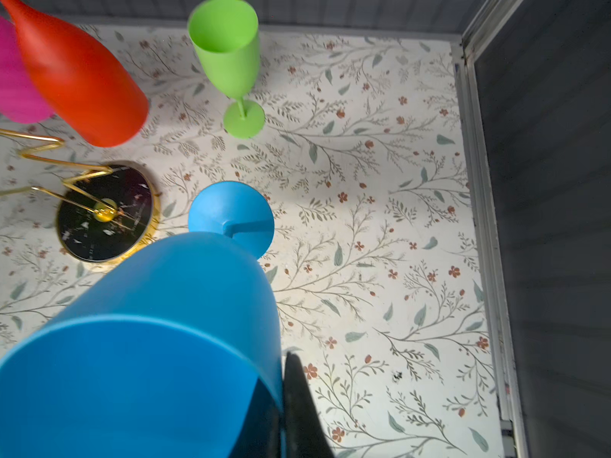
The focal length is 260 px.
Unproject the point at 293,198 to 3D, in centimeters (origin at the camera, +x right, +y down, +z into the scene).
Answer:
(-2.3, -4.8, 42.4)

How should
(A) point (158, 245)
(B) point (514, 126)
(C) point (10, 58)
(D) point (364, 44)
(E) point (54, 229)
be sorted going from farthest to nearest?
(D) point (364, 44), (B) point (514, 126), (E) point (54, 229), (C) point (10, 58), (A) point (158, 245)

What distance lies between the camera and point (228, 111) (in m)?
0.45

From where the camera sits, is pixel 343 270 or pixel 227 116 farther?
pixel 227 116

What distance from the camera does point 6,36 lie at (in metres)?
0.22

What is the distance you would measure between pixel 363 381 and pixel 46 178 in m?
0.59

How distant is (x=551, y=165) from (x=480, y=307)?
0.21 m

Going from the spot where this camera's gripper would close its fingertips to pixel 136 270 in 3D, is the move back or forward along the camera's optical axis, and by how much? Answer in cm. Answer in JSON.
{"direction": "back", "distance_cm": 2.0}

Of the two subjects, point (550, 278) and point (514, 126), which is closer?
point (550, 278)

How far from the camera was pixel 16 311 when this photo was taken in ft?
1.15

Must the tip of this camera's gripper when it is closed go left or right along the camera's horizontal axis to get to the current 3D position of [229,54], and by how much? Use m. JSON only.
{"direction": "left", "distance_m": 0.079}

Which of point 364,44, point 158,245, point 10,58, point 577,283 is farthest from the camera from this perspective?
point 364,44

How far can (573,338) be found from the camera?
1.168 feet

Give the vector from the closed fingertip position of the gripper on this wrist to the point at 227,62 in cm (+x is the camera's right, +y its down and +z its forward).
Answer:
(-8.3, -23.4, 19.9)

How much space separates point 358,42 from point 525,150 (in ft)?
1.12

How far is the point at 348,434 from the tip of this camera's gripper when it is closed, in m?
0.33

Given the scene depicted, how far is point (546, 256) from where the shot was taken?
39.4 centimetres

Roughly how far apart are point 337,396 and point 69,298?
1.366 ft

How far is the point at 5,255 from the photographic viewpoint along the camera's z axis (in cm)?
36.6

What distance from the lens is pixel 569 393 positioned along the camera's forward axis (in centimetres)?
35.8

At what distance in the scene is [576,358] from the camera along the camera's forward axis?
0.35 m

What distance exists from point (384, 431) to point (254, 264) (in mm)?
365

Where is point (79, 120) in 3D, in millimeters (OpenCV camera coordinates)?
(-220, -99, 228)

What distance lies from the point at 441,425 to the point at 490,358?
0.11m

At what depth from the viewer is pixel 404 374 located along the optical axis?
0.37 meters

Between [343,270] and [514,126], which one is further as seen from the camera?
[514,126]

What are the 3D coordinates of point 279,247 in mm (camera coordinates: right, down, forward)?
(-43, 26, 403)
